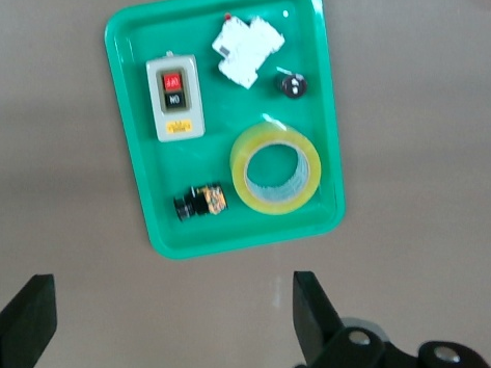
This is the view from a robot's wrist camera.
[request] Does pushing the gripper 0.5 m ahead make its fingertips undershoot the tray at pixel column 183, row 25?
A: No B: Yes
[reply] A
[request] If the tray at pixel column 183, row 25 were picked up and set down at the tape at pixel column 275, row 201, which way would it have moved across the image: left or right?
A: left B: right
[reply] B
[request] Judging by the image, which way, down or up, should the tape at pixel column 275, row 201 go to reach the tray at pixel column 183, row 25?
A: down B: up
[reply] B
